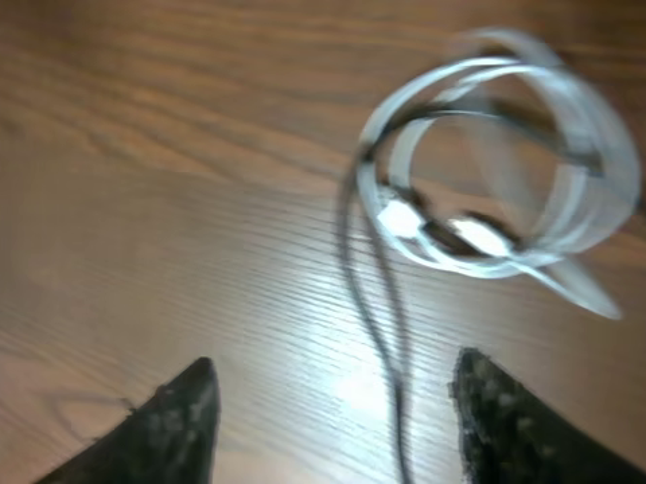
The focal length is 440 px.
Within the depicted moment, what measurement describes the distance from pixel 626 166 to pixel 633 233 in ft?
0.095

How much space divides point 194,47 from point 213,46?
12 millimetres

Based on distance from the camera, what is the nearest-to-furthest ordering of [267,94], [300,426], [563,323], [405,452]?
[563,323] → [267,94] → [405,452] → [300,426]

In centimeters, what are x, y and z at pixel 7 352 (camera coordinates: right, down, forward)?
(-26.6, 9.4, 36.7)

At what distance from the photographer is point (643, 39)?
0.544 ft

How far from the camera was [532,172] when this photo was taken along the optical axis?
0.191m

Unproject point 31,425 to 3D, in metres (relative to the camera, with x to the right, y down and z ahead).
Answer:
(-0.256, 0.161, 0.382)

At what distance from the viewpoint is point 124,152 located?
0.268m

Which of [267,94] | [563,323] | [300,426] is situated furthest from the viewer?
[300,426]

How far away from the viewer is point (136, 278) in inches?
11.47

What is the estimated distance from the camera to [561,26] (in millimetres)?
174

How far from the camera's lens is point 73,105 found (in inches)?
10.76

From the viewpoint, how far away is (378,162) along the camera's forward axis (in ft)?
0.704

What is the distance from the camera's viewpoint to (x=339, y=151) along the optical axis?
220mm

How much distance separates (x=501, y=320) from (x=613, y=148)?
0.091m

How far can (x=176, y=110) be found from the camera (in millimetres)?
248

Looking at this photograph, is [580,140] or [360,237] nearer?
[580,140]

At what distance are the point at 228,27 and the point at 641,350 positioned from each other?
251mm

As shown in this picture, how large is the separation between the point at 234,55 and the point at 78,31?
4.25 inches

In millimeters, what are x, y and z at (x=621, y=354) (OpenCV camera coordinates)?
(136, 51, 197)

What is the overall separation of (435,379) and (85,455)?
7.88 inches

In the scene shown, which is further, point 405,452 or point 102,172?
point 102,172

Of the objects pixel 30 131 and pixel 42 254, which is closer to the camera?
pixel 30 131
